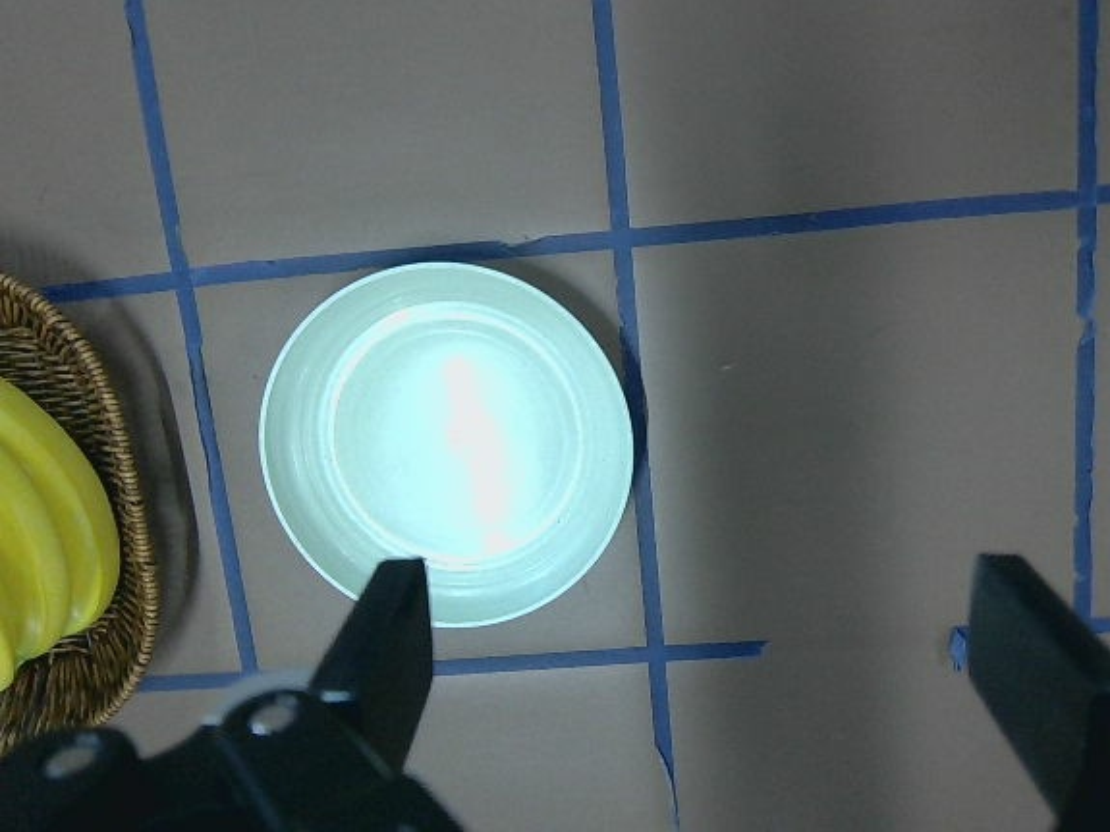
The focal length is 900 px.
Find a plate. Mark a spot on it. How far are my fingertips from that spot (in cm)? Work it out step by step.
Where the fingertips would meet: at (697, 584), depth ≈ 15.9 cm
Plate: at (444, 425), depth ≈ 48.5 cm
Forward = object depth - fingertip depth = 48.5 - 15.9 = 32.6 cm
Right of the fingertips ≈ -11.2 cm
Down from the fingertips ≈ -0.6 cm
Straight-line distance = √(forward² + right² + down²) = √(32.6² + (-11.2)² + (-0.6)²) = 34.5 cm
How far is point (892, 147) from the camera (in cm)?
45.4
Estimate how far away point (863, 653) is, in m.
0.510
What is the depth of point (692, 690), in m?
0.517
